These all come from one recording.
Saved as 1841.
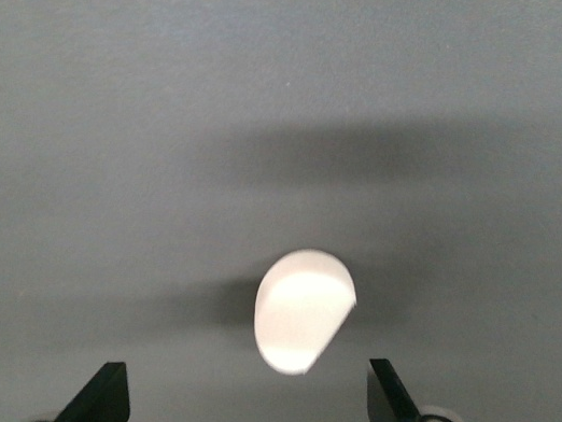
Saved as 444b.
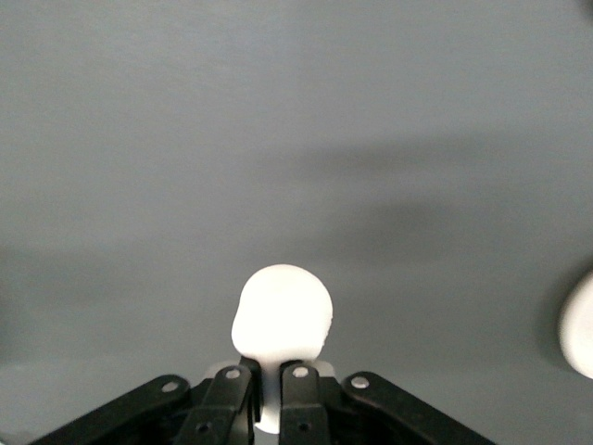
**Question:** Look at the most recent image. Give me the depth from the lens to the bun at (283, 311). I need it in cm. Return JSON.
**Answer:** {"result_cm": 13.3}

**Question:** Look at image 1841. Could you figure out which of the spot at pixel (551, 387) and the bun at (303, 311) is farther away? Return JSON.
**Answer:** {"result": "spot at pixel (551, 387)"}

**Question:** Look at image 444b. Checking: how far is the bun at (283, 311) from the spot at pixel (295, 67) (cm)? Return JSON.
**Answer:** {"result_cm": 26.4}

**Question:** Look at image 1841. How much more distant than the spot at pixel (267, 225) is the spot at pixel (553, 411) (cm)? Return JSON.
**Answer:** {"result_cm": 3.9}

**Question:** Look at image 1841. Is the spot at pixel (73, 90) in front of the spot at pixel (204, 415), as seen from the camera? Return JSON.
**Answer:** {"result": true}

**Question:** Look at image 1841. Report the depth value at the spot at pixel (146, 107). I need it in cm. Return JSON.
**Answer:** {"result_cm": 21.2}

